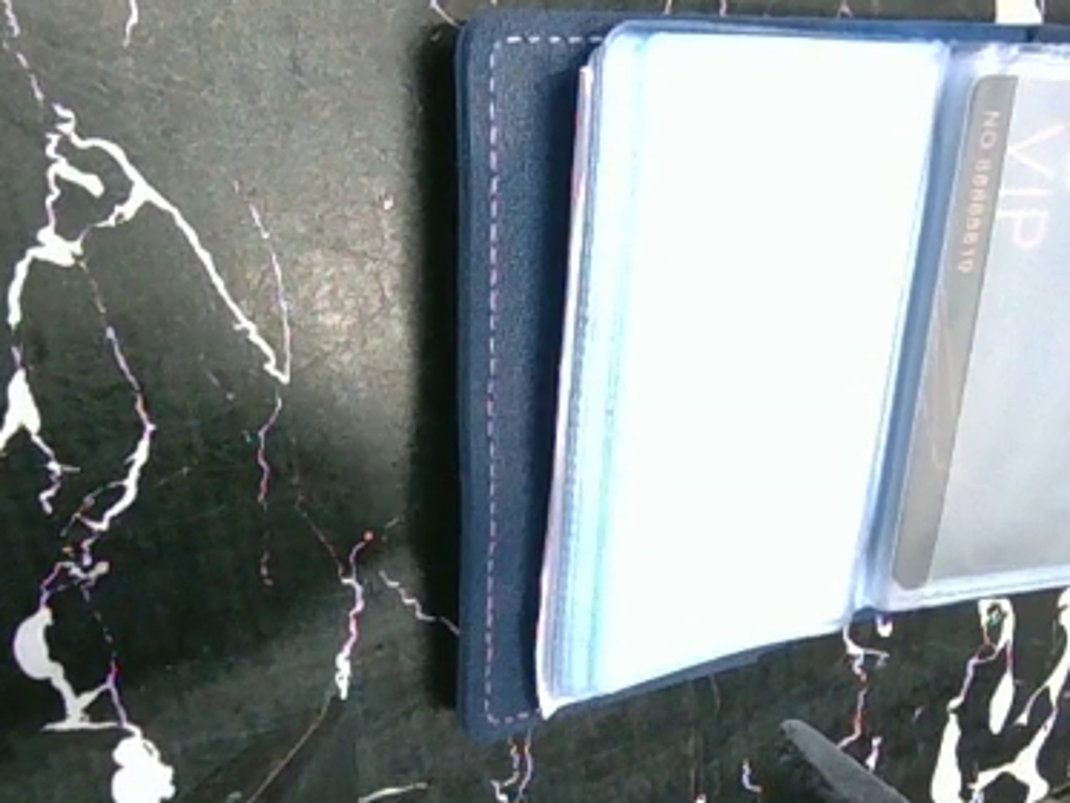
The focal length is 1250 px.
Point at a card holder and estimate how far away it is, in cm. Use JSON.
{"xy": [646, 434], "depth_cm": 17.9}
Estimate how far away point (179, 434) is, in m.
0.159
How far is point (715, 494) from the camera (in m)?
0.191
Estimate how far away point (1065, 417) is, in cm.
21.9
